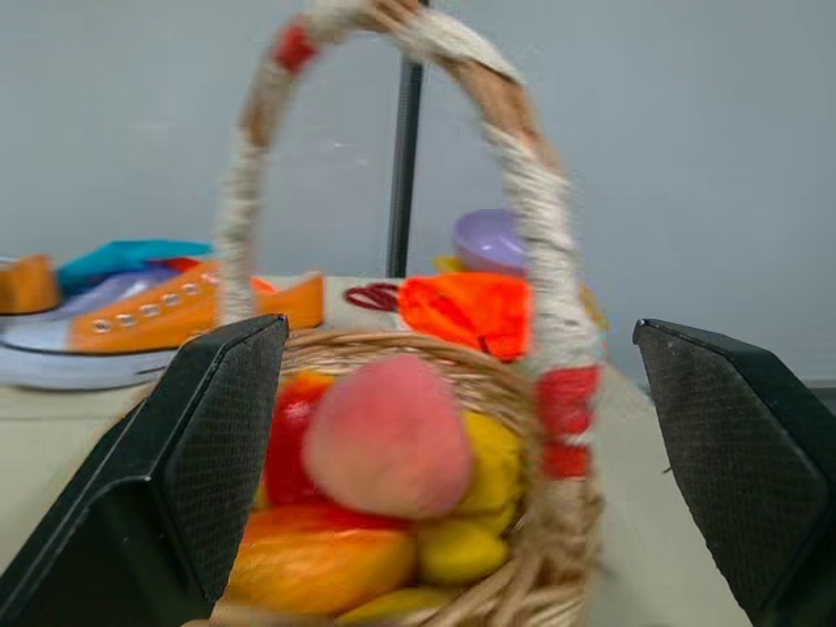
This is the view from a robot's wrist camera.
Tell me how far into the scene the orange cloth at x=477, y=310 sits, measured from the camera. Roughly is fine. about 0.49 m
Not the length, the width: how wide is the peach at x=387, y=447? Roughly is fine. about 0.07 m
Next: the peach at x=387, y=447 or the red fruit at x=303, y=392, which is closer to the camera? the peach
